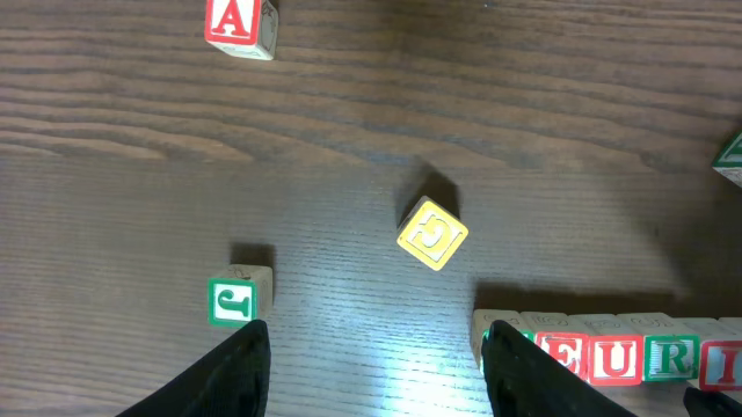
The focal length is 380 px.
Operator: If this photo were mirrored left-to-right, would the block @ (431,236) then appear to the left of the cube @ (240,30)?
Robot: yes
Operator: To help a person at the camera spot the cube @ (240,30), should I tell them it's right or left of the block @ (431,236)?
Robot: left
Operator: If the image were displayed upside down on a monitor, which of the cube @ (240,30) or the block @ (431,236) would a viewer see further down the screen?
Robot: the cube
